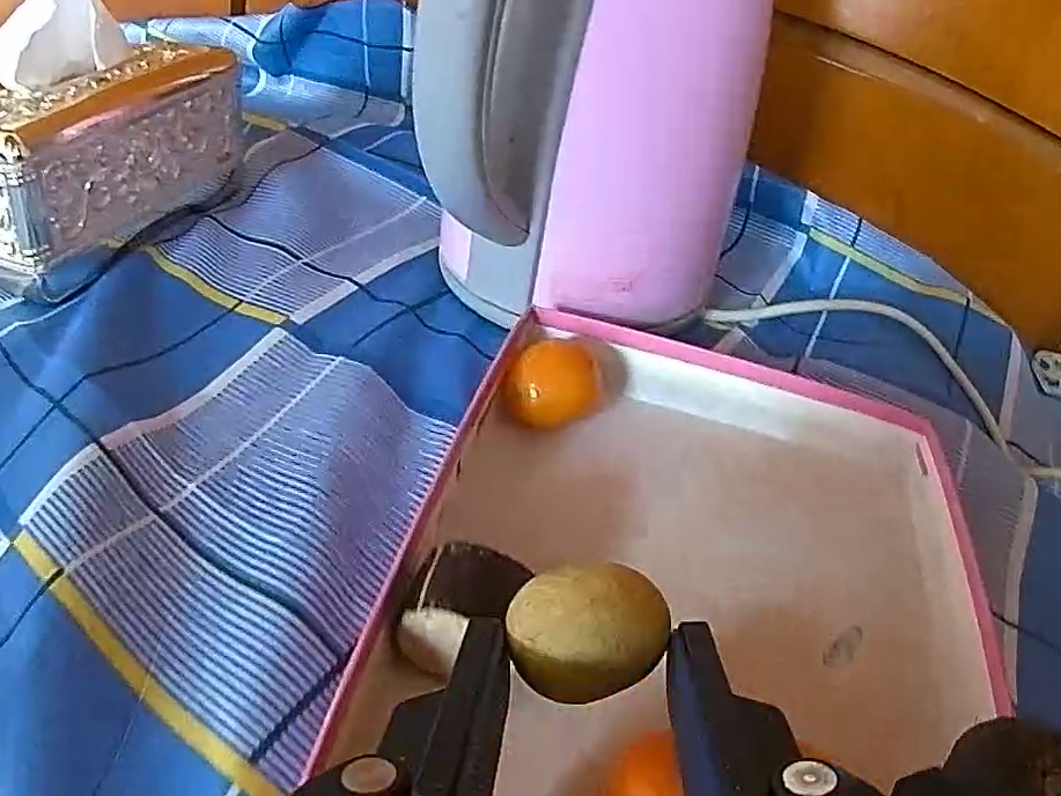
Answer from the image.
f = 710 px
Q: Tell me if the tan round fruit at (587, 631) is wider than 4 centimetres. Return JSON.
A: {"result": false}
